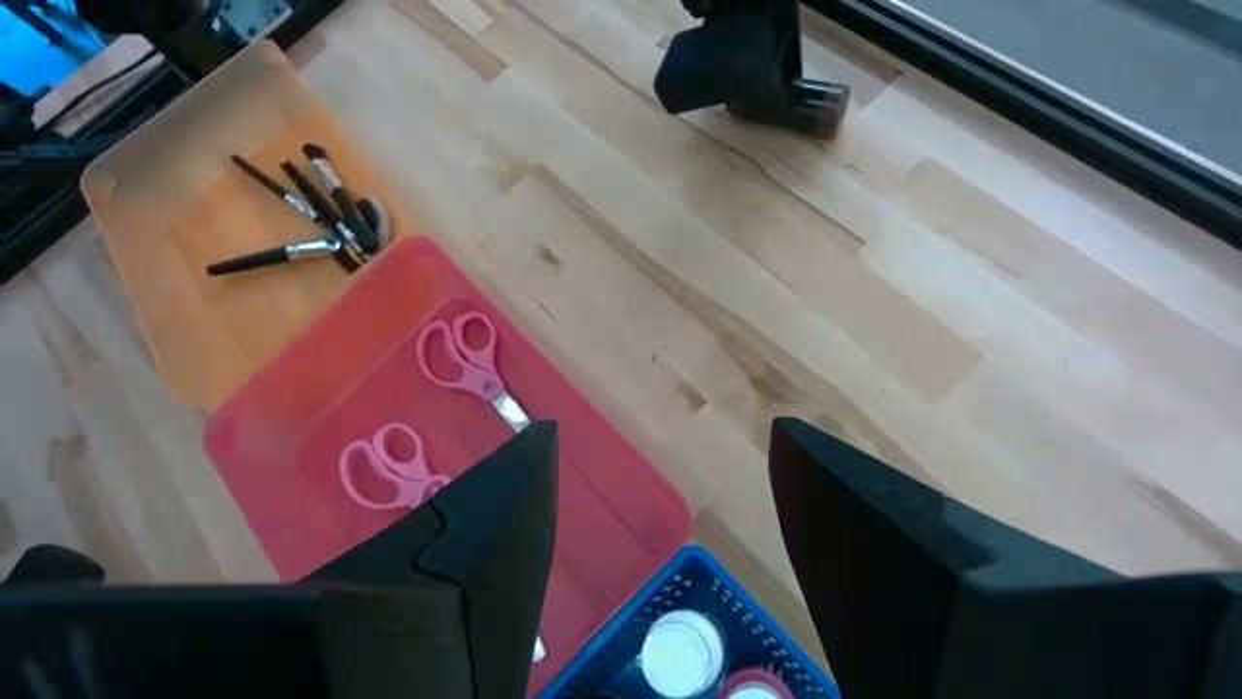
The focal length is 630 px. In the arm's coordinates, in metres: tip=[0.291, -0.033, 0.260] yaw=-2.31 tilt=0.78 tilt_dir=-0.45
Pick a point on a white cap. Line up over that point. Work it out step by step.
White cap: at (684, 643)
Going straight down, the gripper lands at: (767, 552)
Offset right in the image ≈ -0.029 m
Offset up in the image ≈ -0.040 m
Image right, in the arm's axes = (cos(yaw), sin(yaw)) = (cos(-2.31), sin(-2.31)) = (-0.674, -0.739)
Image up, in the arm's axes = (-sin(yaw), cos(yaw)) = (0.739, -0.674)
Move = offset right * image right + offset up * image up = -0.029 * (-0.674, -0.739) + (-0.040) * (0.739, -0.674) = (-0.010, 0.048) m
New position = tip + move = (0.291, -0.033) + (-0.010, 0.048) = (0.281, 0.015) m
Distance to move = sqrt((-0.010)^2 + 0.048^2) = 0.049 m
Already lined up (within 0.02 m)? 0.049 >= 0.02, so no
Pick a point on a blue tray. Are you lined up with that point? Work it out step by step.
Blue tray: at (695, 585)
Going straight down, the gripper lands at: (767, 552)
Offset right in the image ≈ -0.031 m
Offset up in the image ≈ -0.018 m
Image right, in the arm's axes = (cos(yaw), sin(yaw)) = (cos(-2.31), sin(-2.31)) = (-0.674, -0.739)
Image up, in the arm's axes = (-sin(yaw), cos(yaw)) = (0.739, -0.674)
Move = offset right * image right + offset up * image up = -0.031 * (-0.674, -0.739) + (-0.018) * (0.739, -0.674) = (0.008, 0.035) m
New position = tip + move = (0.291, -0.033) + (0.008, 0.035) = (0.299, 0.002) m
Distance to move = sqrt(0.008^2 + 0.035^2) = 0.036 m
Lined up (within 0.02 m)? 0.036 >= 0.02, so no
